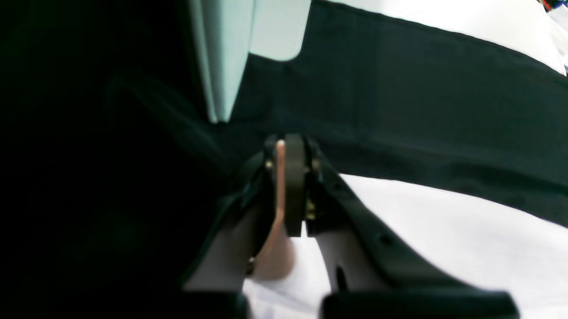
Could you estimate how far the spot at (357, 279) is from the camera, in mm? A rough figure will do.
About 65 millimetres.
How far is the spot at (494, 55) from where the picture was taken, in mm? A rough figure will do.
That's 369 millimetres.
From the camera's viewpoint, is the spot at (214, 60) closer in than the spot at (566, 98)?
Yep
